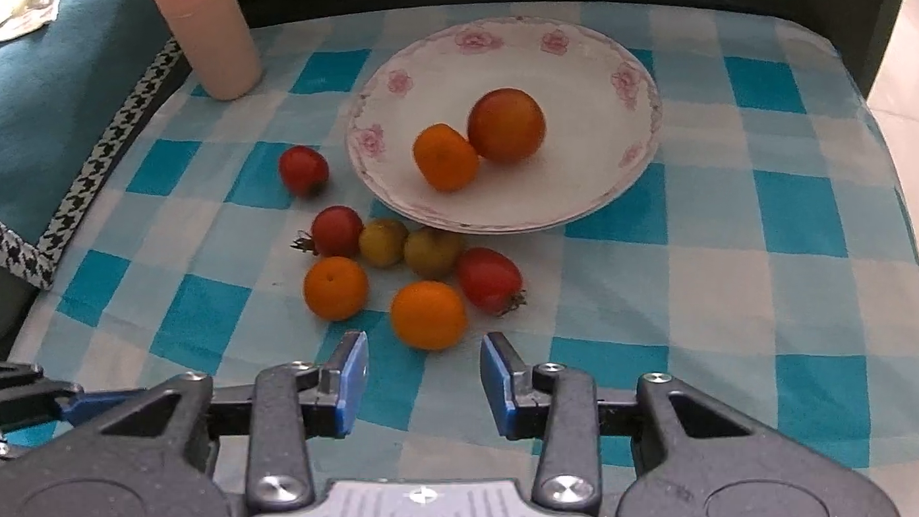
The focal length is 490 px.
Let me know whether the orange seen at (428, 314) exceeds 3 inches in width. (Y/N)
N.

What's the actual width across the small red tomato seen at (490, 281)? Round it. Use a full sentence.
The small red tomato seen at (490, 281) has a width of 1 inch.

Is it the plate or the orange seen at (428, 314) that's farther from the camera? Use a full sentence.
Looking at the plate and the orange seen at (428, 314), the one further back is the plate.

